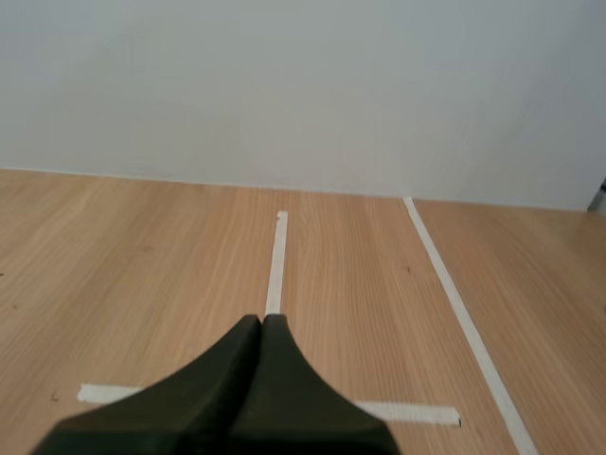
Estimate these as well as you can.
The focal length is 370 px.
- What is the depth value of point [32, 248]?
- 34.6 cm
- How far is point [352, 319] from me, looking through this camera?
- 30.8 cm
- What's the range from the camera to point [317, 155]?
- 46.2 cm
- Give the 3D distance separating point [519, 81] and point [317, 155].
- 24.1 cm
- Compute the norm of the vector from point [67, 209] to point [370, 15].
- 38.5 cm
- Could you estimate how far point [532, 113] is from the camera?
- 42.6 cm
